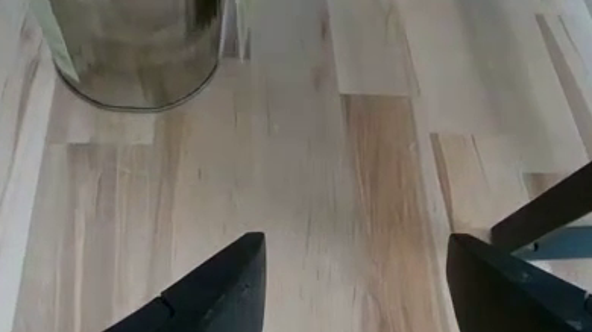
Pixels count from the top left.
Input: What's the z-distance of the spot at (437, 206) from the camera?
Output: 228 millimeters
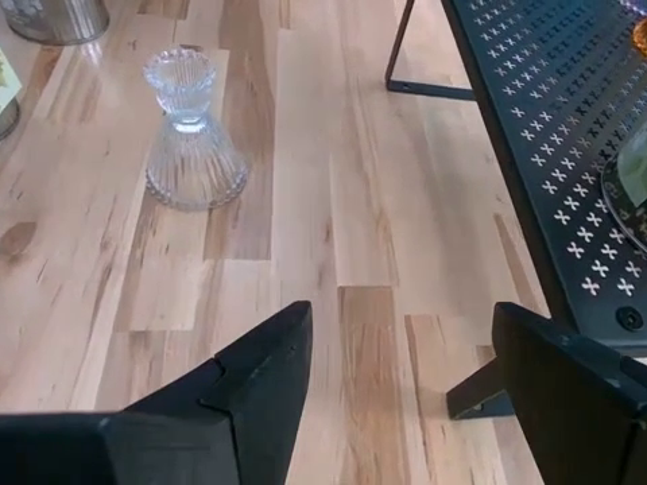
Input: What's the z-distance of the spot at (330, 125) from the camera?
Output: 387 millimeters
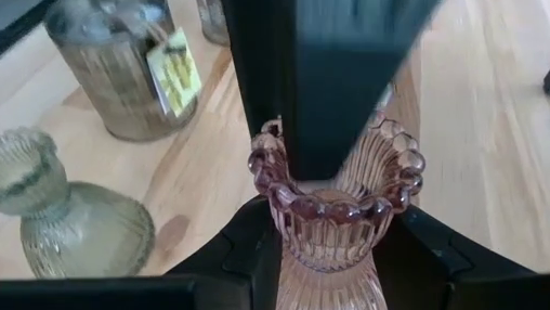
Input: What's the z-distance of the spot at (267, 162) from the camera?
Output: 89 millimeters
